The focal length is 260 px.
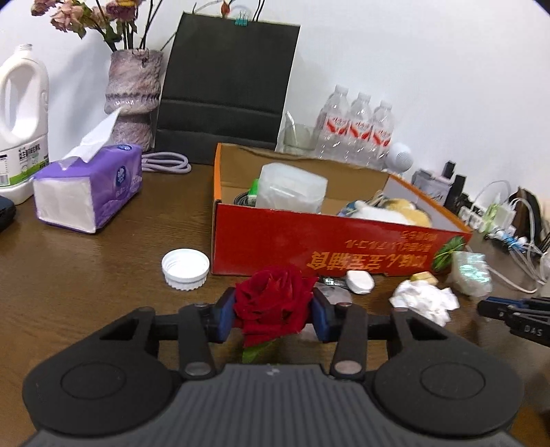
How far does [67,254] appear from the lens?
0.197 m

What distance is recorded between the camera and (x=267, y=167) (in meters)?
0.259

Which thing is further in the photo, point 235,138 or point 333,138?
point 333,138

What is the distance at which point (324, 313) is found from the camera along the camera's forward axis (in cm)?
11.0

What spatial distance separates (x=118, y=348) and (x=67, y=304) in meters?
0.153

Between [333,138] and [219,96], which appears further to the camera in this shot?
[333,138]

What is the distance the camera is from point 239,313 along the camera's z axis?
128 millimetres

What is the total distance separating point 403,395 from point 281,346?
0.457 ft

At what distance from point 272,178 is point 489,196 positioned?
994 millimetres

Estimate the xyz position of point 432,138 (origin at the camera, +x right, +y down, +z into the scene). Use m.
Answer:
(0.487, -0.281, 0.643)

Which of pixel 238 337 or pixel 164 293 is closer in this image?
pixel 238 337

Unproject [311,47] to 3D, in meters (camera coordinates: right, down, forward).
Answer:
(0.094, -0.450, 0.510)

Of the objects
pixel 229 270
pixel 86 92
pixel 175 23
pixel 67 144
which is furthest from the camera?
pixel 67 144

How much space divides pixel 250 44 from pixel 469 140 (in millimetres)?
746

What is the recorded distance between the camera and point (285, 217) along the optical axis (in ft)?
0.680

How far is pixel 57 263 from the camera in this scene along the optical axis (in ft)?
0.599

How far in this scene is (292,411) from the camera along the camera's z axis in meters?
0.045

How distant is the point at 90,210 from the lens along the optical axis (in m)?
0.218

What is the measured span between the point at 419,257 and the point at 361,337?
239mm

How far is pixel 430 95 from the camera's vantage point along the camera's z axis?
574mm

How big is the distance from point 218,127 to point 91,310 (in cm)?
43.1

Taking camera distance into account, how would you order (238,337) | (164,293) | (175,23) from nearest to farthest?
1. (238,337)
2. (164,293)
3. (175,23)

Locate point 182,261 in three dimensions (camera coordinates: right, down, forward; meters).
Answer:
(-0.078, 0.027, 0.211)
